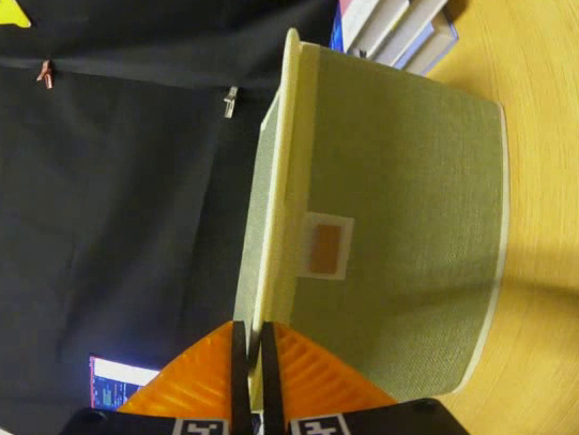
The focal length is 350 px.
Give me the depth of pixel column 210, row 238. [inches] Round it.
42 in
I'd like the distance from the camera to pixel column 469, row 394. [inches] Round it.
9 in
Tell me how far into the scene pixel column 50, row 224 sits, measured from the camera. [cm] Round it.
103 cm
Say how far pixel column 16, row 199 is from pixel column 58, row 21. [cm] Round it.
75 cm
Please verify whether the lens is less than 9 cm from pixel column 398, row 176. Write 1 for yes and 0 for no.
0
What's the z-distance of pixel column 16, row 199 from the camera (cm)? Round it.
102 cm
